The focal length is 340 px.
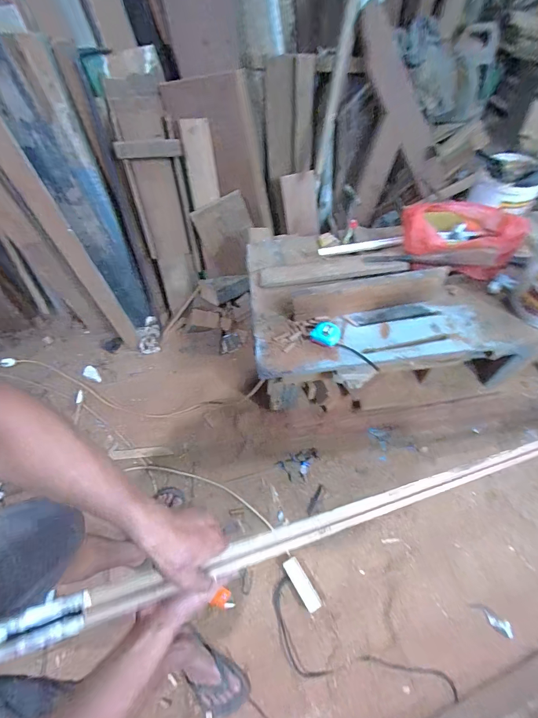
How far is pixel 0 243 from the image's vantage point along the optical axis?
143.1 cm

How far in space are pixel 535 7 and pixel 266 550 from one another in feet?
6.991

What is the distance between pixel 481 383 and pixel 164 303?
141.1 cm

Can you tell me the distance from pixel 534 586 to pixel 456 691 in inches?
16.50

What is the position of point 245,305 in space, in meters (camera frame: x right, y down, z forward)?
(-0.096, -0.242, 1.544)

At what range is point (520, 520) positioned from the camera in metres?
1.133

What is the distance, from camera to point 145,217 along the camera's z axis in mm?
1357

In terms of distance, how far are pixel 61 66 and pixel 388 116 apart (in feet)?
3.550

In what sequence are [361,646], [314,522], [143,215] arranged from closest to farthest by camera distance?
[314,522] → [361,646] → [143,215]

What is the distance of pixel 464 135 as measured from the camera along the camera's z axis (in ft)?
4.777

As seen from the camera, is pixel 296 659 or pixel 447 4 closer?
pixel 296 659

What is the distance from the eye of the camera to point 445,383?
51.48 inches

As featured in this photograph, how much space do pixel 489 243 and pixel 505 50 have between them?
1.035 meters

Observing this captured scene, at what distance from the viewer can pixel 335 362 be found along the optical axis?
2.868 feet

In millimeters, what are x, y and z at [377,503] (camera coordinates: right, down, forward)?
(208, 271, 612)

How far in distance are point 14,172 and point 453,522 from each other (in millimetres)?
1801

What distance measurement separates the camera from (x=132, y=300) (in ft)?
4.984

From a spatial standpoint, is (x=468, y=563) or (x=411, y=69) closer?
(x=468, y=563)

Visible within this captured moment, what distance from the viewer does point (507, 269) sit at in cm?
97.3

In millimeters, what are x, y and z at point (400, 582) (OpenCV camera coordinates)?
(430, 722, 1044)

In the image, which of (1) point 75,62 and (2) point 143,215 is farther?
(2) point 143,215

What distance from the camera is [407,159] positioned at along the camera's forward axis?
1.350m

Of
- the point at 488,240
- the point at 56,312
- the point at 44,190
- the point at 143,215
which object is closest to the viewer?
the point at 488,240
